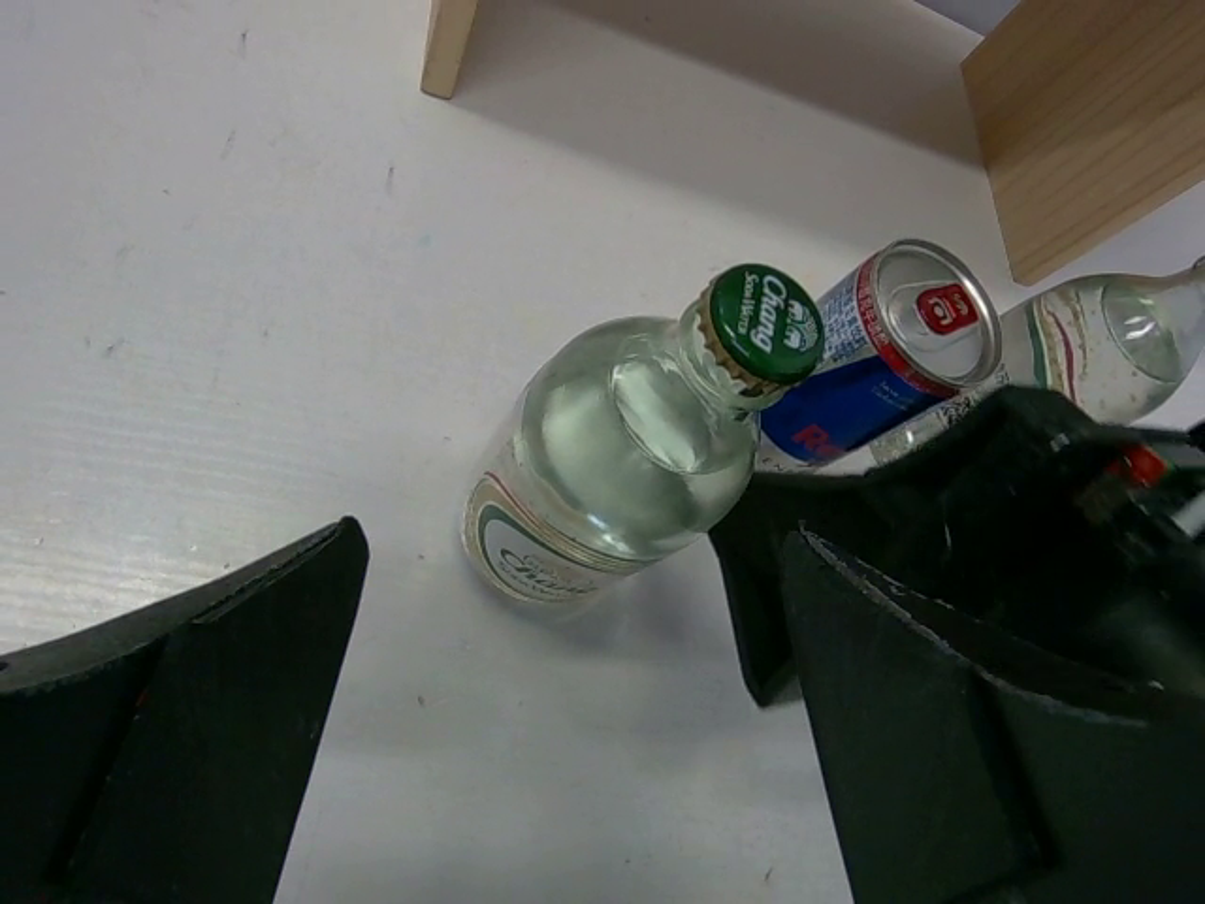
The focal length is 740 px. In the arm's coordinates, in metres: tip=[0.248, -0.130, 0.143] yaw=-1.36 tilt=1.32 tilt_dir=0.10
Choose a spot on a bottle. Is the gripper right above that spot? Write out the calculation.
Bottle: at (626, 447)
Going straight down, the gripper lands at: (433, 643)
Gap right in the image ≈ 0.016 m
Gap up in the image ≈ 0.028 m
Image right, in the arm's axes = (cos(yaw), sin(yaw)) = (cos(-1.36), sin(-1.36)) = (0.209, -0.978)
Image up, in the arm's axes = (-sin(yaw), cos(yaw)) = (0.978, 0.209)
Move = gap right × image right + gap up × image up = 0.016 × (0.209, -0.978) + 0.028 × (0.978, 0.209) = (0.031, -0.010) m
Goal = tip + move = (0.248, -0.130) + (0.031, -0.010) = (0.279, -0.140) m
Distance to move = √(0.031² + (-0.010)²) = 0.033 m
Lined up (within 0.02 m)? 0.033 ≥ 0.02, so no
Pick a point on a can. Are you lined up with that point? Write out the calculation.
Can: at (910, 319)
Going straight down, the gripper lands at: (433, 643)
Gap right in the image ≈ 0.106 m
Gap up in the image ≈ 0.084 m
Image right, in the arm's axes = (cos(yaw), sin(yaw)) = (cos(-1.36), sin(-1.36)) = (0.209, -0.978)
Image up, in the arm's axes = (-sin(yaw), cos(yaw)) = (0.978, 0.209)
Move = gap right × image right + gap up × image up = 0.106 × (0.209, -0.978) + 0.084 × (0.978, 0.209) = (0.104, -0.086) m
Goal = tip + move = (0.248, -0.130) + (0.104, -0.086) = (0.352, -0.216) m
Distance to move = √(0.104² + (-0.086)²) = 0.135 m
Lined up (within 0.02 m)? 0.135 ≥ 0.02, so no
